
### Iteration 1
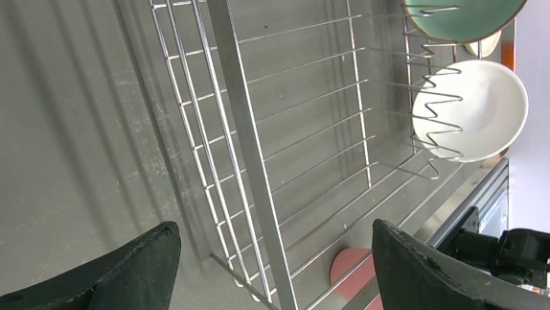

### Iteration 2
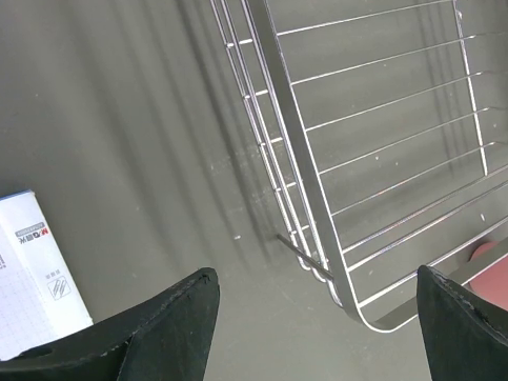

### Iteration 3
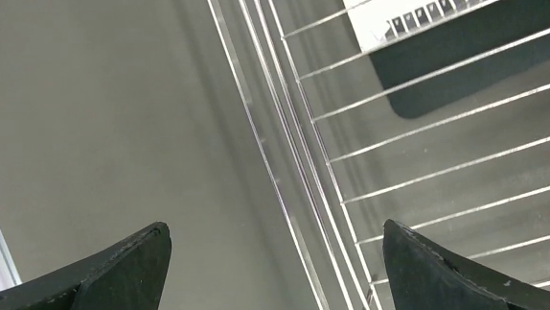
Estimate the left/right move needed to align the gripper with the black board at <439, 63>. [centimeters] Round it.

From here, 11 cm right.

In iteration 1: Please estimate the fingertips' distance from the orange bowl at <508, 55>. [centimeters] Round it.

Looks like 42 cm.

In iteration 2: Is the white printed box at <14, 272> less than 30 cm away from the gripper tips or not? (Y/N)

Y

